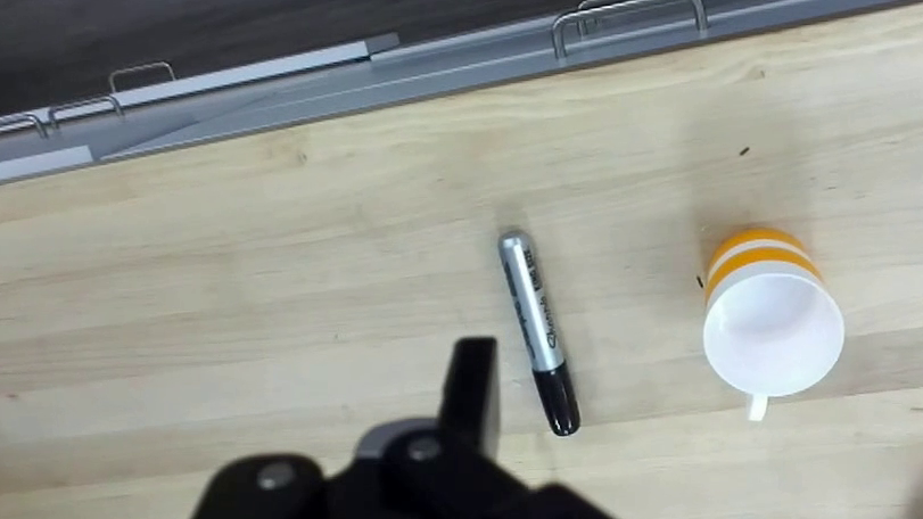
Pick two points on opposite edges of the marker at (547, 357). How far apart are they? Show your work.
Physical size ≈ 14.3 cm
Edge pixels: (511, 230), (569, 435)
Size in the image = sqrt((569 - 511)^2 + (435 - 230)^2) = 213 px
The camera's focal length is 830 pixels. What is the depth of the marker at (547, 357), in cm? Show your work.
Distance from the camera = focal length * physical size / size in the image = 830 * 14.3 / 213 = 55.7 cm
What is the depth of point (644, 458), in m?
0.58
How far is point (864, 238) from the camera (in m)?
0.50
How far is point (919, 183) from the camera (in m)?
0.49
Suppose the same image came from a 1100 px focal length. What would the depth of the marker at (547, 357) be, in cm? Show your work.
Distance from the camera = focal length * physical size / size in the image = 1100 * 14.3 / 213 = 73.8 cm
